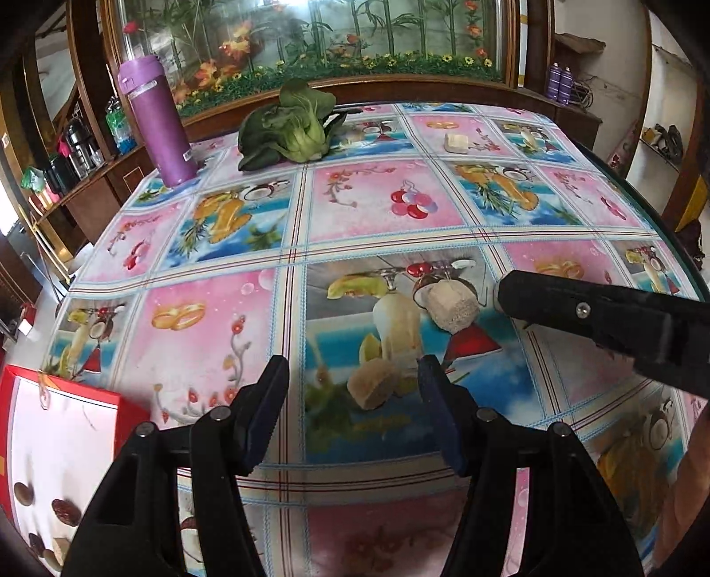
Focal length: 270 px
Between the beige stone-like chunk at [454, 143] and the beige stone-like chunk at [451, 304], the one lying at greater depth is the beige stone-like chunk at [454, 143].
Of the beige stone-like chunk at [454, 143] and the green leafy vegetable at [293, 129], the green leafy vegetable is taller.
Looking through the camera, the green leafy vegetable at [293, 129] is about 25 cm away.
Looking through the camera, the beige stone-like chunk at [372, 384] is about 13 cm away.
